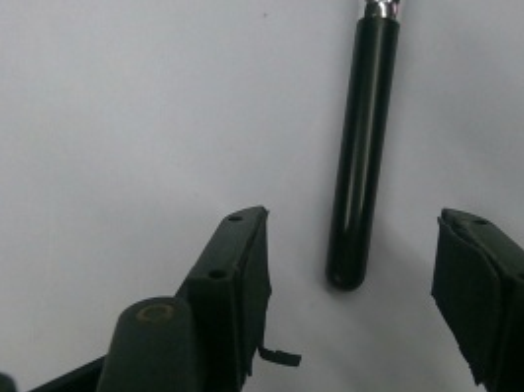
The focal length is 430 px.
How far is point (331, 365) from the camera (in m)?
0.133
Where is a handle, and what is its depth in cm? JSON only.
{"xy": [359, 144], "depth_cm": 11.6}
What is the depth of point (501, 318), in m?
0.073
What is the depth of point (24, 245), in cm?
13.3
